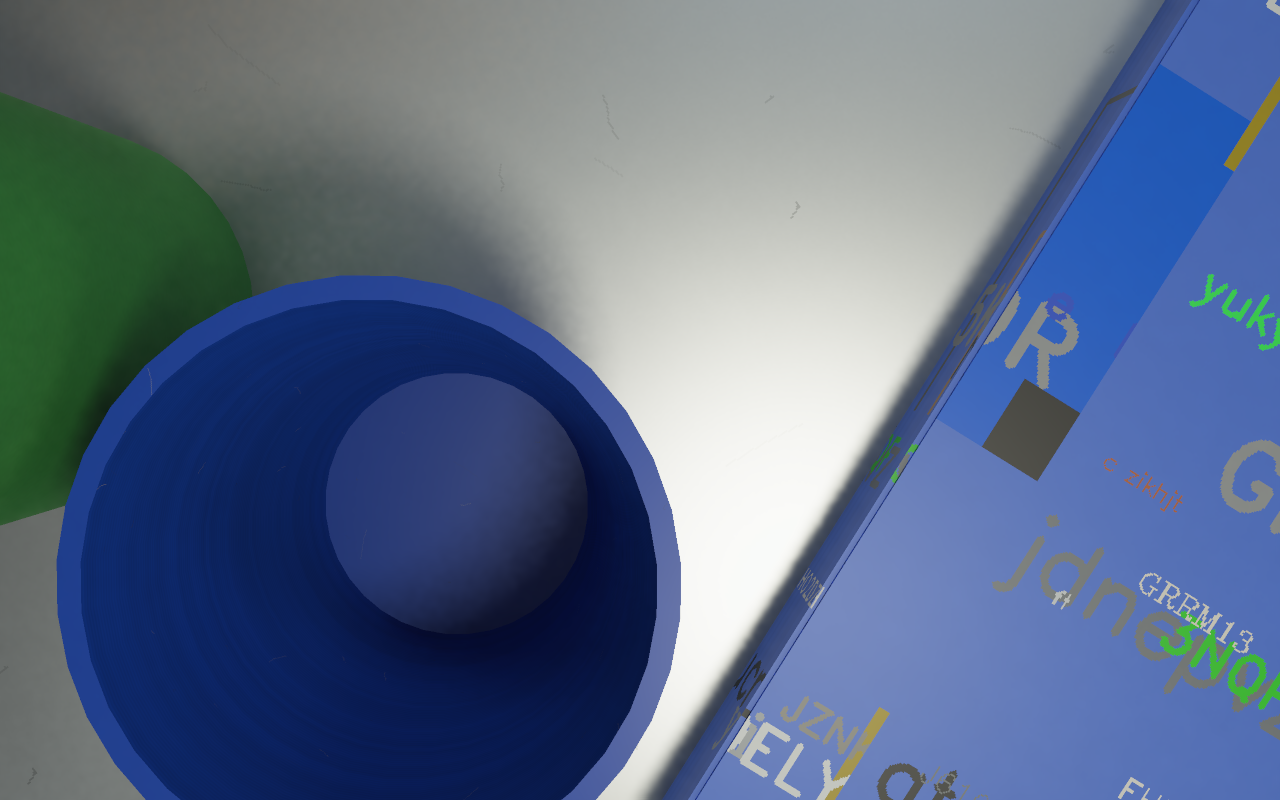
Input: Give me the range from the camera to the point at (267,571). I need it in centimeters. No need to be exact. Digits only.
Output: 22
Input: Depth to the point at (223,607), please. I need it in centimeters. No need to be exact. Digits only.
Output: 21
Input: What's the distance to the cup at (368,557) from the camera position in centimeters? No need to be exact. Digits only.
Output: 25
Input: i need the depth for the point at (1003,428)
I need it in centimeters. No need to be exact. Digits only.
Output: 24
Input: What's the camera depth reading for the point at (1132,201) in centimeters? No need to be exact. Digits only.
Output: 23
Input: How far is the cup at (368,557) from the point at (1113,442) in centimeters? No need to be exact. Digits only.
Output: 13
